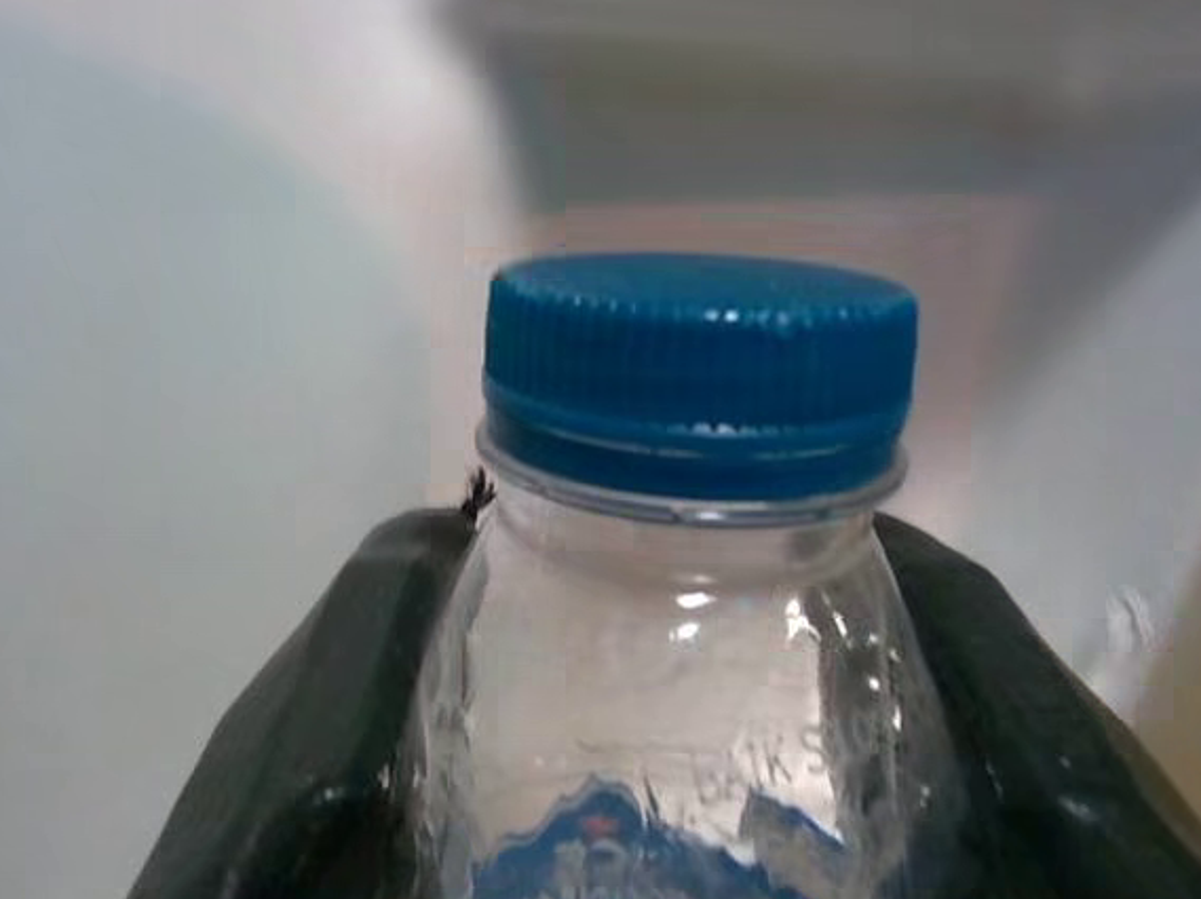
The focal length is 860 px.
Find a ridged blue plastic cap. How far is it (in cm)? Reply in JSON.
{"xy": [699, 364], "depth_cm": 6.0}
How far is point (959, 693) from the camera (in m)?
0.065
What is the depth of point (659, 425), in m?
0.061
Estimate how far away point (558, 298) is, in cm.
6.2
